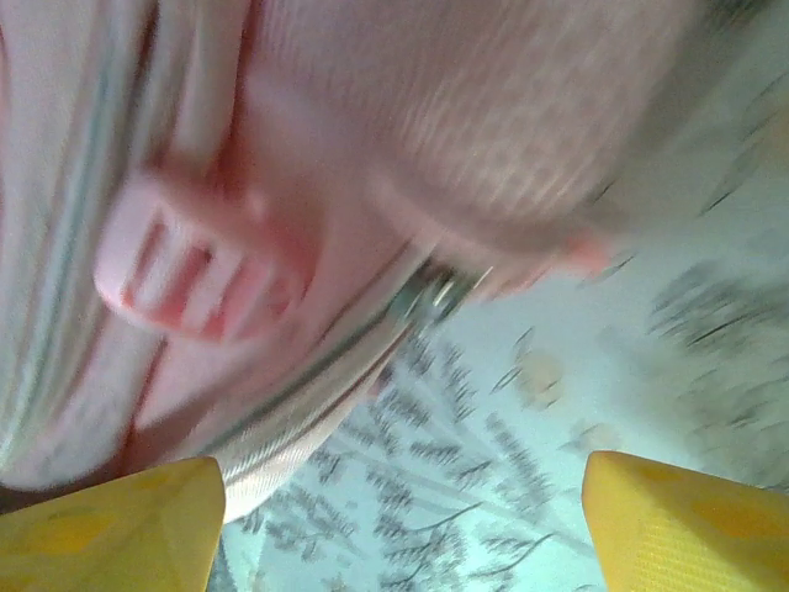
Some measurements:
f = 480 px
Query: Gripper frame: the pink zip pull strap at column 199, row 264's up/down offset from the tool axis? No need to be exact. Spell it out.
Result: Four centimetres up.
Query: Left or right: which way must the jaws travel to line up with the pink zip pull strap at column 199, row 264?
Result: Left.
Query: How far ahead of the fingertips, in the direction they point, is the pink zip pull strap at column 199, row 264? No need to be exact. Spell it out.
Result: Two centimetres.
